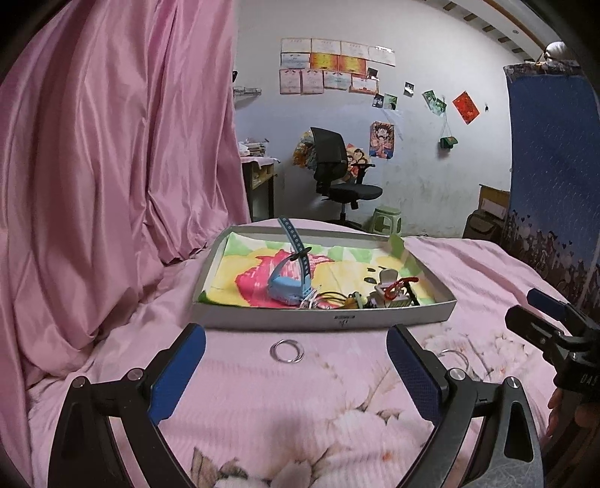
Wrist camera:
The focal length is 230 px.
In this picture, how far from the camera is the spot at pixel (393, 294) (mm)? Just the number.
298
When you look at this photo, can you tell me which of the two, the spot at pixel (350, 342) or the spot at pixel (204, 277), is positioned farther away from the camera that took it?
spot at pixel (204, 277)
What is the depth value of the spot at pixel (329, 123) (mm)? Just the number.
2100
Does the gap between the lens and the spot at pixel (285, 83) exceed 1000 millimetres? Answer yes or no.
Yes.
Distance of the spot at pixel (117, 367) from the lens (mm)? Just the number.
179
